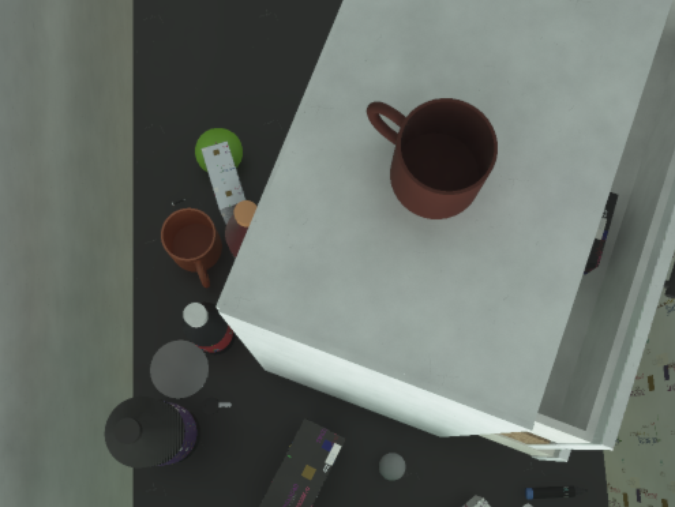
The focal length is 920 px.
nearest pick (the box at [296, 484], the mug at [191, 241])	the box
camera depth of the ball at [392, 466]	1.34 m
the surface at [608, 173] range from camera	0.82 m
the surface at [123, 195] or the surface at [544, 151] in front	the surface at [544, 151]
true distance the box at [296, 484] to the mug at [191, 241]	0.45 m
